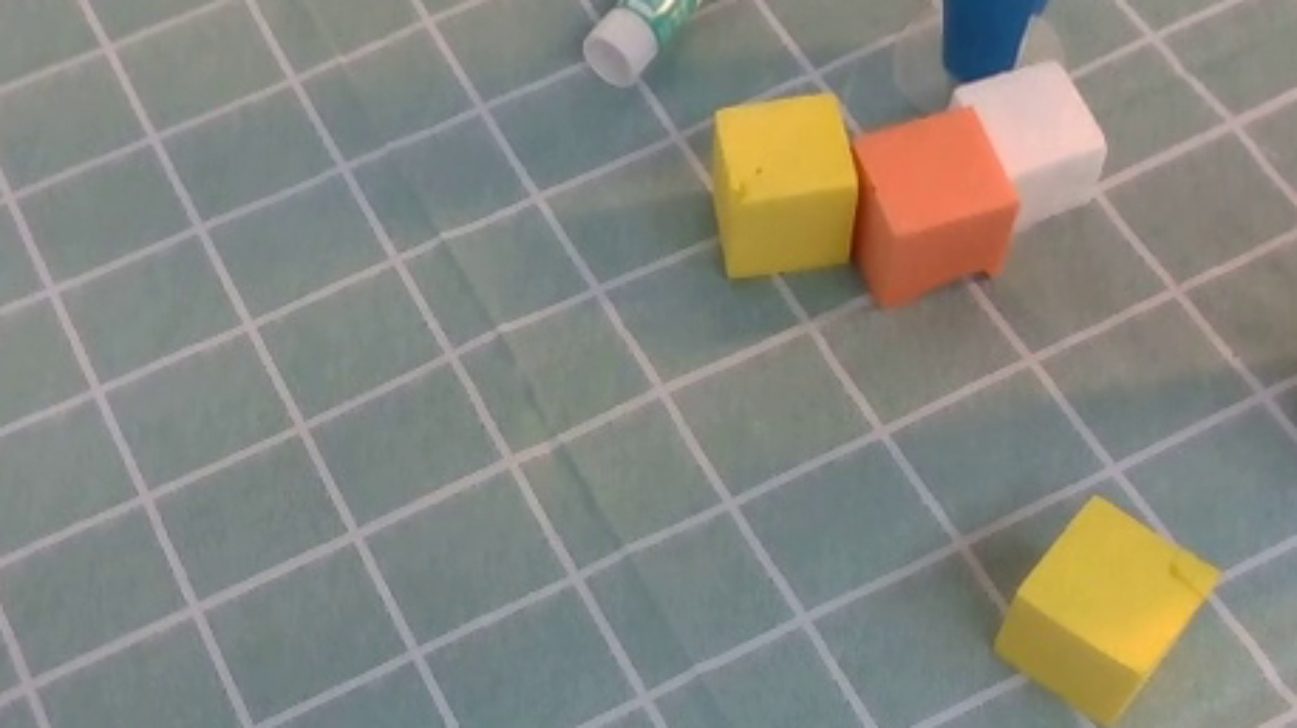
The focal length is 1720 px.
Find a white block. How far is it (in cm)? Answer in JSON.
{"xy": [1040, 123], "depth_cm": 48.8}
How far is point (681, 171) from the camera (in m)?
0.53
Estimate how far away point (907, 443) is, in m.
0.48
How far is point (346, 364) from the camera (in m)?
0.50
